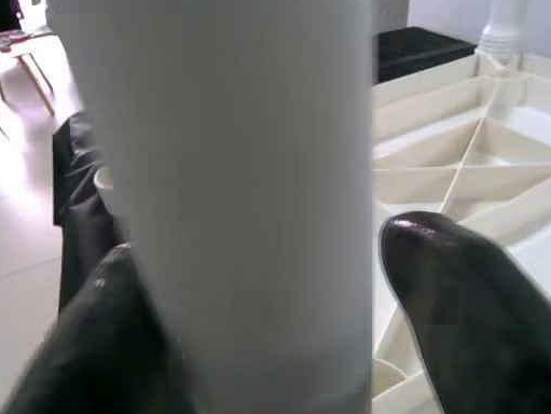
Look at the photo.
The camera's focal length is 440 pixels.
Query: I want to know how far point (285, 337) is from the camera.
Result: 6.2 centimeters
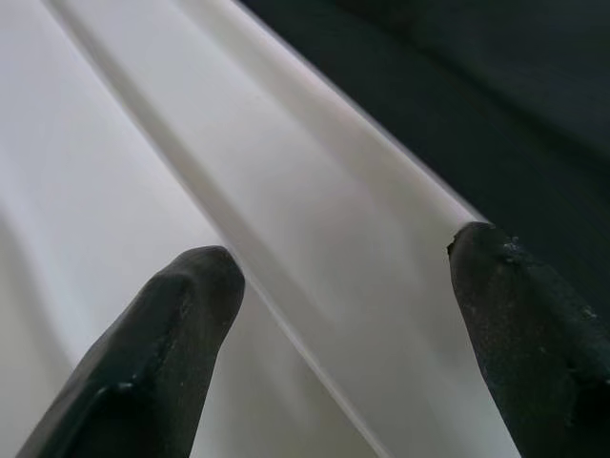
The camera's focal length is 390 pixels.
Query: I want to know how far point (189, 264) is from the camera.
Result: 8.3 centimeters
